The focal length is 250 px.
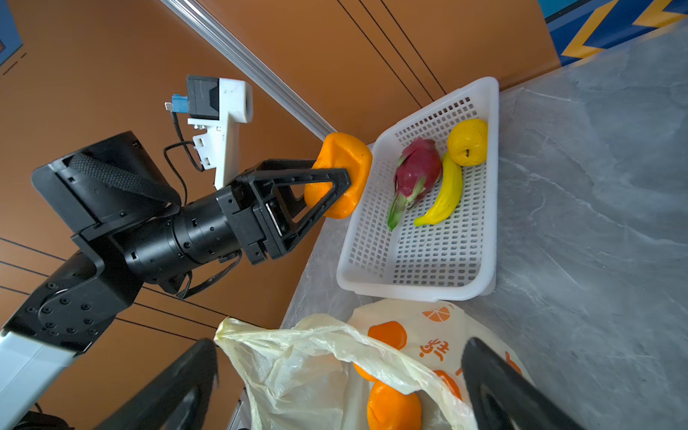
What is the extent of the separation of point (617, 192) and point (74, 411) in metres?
0.983

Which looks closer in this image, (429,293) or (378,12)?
(429,293)

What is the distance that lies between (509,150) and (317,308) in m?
0.517

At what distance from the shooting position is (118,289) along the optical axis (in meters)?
0.205

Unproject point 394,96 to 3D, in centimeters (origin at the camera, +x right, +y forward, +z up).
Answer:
(13.4, 66.2, 29.5)

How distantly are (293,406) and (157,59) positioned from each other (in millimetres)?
773

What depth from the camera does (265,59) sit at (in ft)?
2.350

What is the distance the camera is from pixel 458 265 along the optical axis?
403 mm

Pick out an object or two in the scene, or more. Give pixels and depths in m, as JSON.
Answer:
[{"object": "basket", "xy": [414, 291], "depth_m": 0.323}, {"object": "bag", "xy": [434, 349], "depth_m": 0.257}]

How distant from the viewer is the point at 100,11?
544 mm

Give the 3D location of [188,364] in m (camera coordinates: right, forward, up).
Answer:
(-0.049, 0.079, -0.044)

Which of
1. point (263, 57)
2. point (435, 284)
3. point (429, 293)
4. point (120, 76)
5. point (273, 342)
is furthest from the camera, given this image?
point (263, 57)

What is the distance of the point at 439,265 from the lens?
42.8 centimetres

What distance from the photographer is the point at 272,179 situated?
19.0 centimetres

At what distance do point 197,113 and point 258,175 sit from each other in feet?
0.236

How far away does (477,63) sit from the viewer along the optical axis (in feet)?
1.680

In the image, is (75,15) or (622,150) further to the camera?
(75,15)

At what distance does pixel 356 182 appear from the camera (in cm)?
22.1
